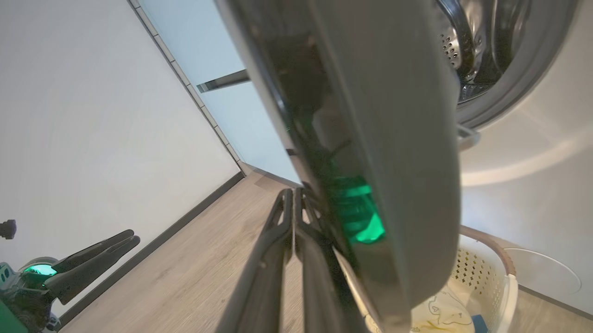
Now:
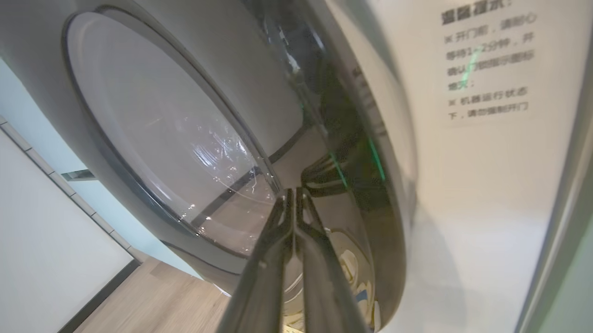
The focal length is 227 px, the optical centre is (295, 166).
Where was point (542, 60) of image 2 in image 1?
out of view
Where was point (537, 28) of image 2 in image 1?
out of view
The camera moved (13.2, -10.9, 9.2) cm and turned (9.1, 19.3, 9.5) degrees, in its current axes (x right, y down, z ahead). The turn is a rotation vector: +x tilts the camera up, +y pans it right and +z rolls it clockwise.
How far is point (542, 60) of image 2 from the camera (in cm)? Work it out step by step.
Match in image 1: out of view, so can't triangulate
Estimated depth: about 6.0 cm
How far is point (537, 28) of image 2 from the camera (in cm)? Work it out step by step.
Match in image 1: out of view, so can't triangulate
Estimated depth: about 5.7 cm
